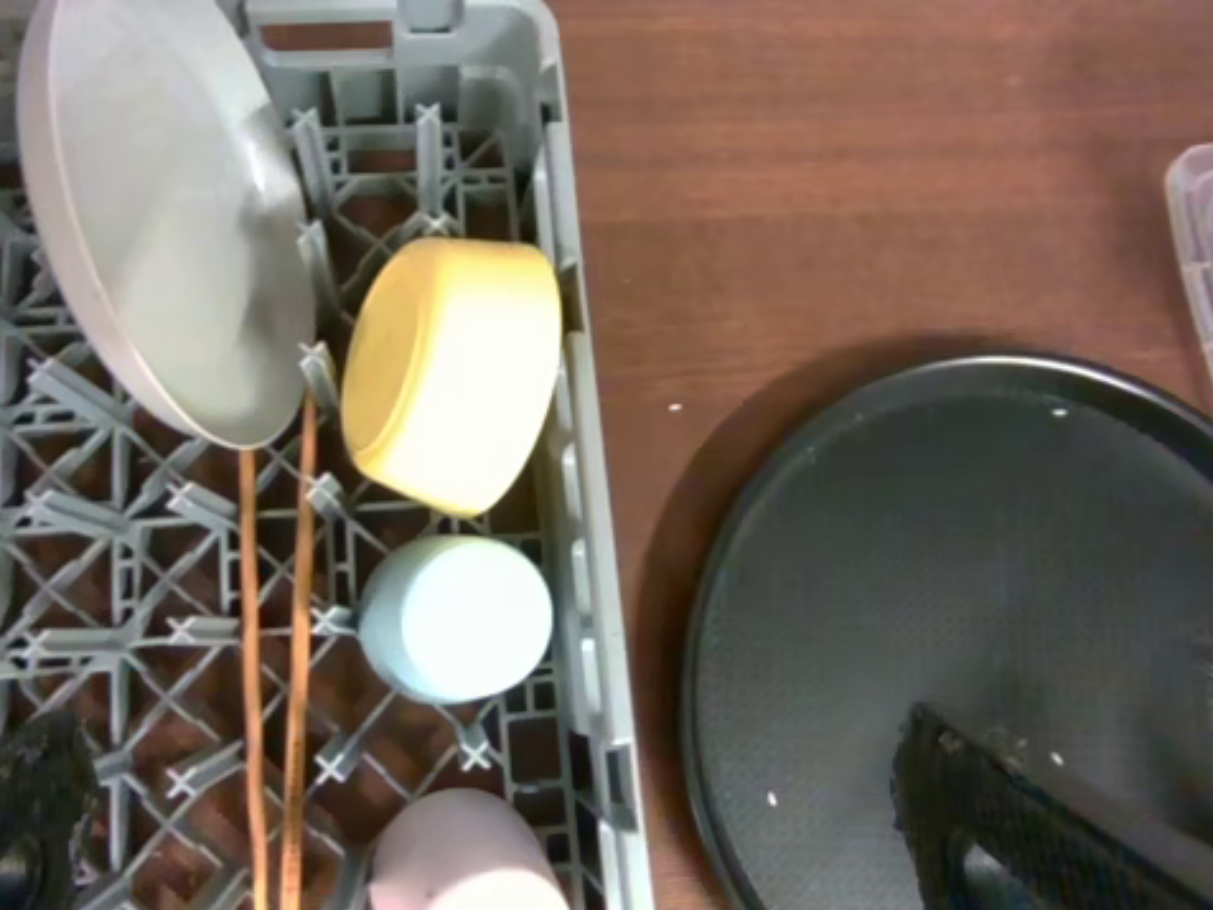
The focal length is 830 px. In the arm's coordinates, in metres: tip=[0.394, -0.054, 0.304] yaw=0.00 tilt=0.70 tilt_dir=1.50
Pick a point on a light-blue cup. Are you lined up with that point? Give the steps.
Light-blue cup: pixel (456, 613)
Going straight down, the gripper lands at: (458, 688)
Offset right in the picture ≈ -0.001 m
Offset up in the picture ≈ 0.026 m
Picture right, in the arm's axes = (cos(yaw), sin(yaw)) = (cos(0.00), sin(0.00)) = (1.000, 0.000)
Picture up, in the arm's axes = (-sin(yaw), cos(yaw)) = (0.000, 1.000)
Move = offset right × picture right + offset up × picture up = -0.001 × (1.000, 0.000) + 0.026 × (0.000, 1.000) = (-0.001, 0.026) m
Goal = tip + move = (0.394, -0.054) + (-0.001, 0.026) = (0.393, -0.028) m
Length of the move = √((-0.001)² + 0.026²) = 0.026 m
Lined up (within 0.02 m)? 0.026 ≥ 0.02, so no
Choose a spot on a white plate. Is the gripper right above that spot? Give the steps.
White plate: pixel (164, 230)
Going straight down, the gripper lands at: (458, 688)
Offset right in the picture ≈ -0.123 m
Offset up in the picture ≈ 0.176 m
Picture right, in the arm's axes = (cos(yaw), sin(yaw)) = (cos(0.00), sin(0.00)) = (1.000, 0.000)
Picture up, in the arm's axes = (-sin(yaw), cos(yaw)) = (0.000, 1.000)
Move = offset right × picture right + offset up × picture up = -0.123 × (1.000, 0.000) + 0.176 × (0.000, 1.000) = (-0.123, 0.176) m
Goal = tip + move = (0.394, -0.054) + (-0.123, 0.176) = (0.271, 0.122) m
Length of the move = √((-0.123)² + 0.176²) = 0.215 m
Lined up (within 0.02 m)? 0.215 ≥ 0.02, so no
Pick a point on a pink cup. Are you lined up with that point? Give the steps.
Pink cup: pixel (459, 860)
Going straight down, the gripper lands at: (458, 688)
Offset right in the picture ≈ 0.002 m
Offset up in the picture ≈ -0.061 m
Picture right, in the arm's axes = (cos(yaw), sin(yaw)) = (cos(0.00), sin(0.00)) = (1.000, 0.000)
Picture up, in the arm's axes = (-sin(yaw), cos(yaw)) = (0.000, 1.000)
Move = offset right × picture right + offset up × picture up = 0.002 × (1.000, 0.000) + (-0.061) × (0.000, 1.000) = (0.002, -0.061) m
Goal = tip + move = (0.394, -0.054) + (0.002, -0.061) = (0.396, -0.115) m
Length of the move = √(0.002² + (-0.061)²) = 0.061 m
Lined up (within 0.02 m)? 0.061 ≥ 0.02, so no
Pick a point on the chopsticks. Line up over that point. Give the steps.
Chopsticks: pixel (301, 664)
Going straight down, the gripper lands at: (458, 688)
Offset right in the picture ≈ -0.069 m
Offset up in the picture ≈ 0.007 m
Picture right, in the arm's axes = (cos(yaw), sin(yaw)) = (cos(0.00), sin(0.00)) = (1.000, 0.000)
Picture up, in the arm's axes = (-sin(yaw), cos(yaw)) = (0.000, 1.000)
Move = offset right × picture right + offset up × picture up = -0.069 × (1.000, 0.000) + 0.007 × (0.000, 1.000) = (-0.069, 0.007) m
Goal = tip + move = (0.394, -0.054) + (-0.069, 0.007) = (0.325, -0.047) m
Length of the move = √((-0.069)² + 0.007²) = 0.069 m
Already lined up (within 0.02 m)? 0.069 ≥ 0.02, so no
